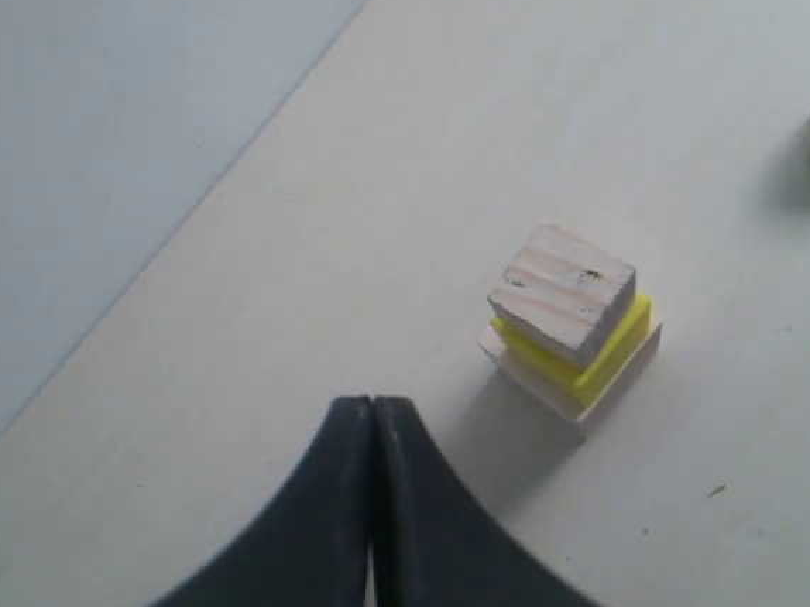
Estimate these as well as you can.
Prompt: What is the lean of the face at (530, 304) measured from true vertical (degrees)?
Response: 89

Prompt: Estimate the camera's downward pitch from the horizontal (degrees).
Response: 67

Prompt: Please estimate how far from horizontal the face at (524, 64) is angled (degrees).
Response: 0

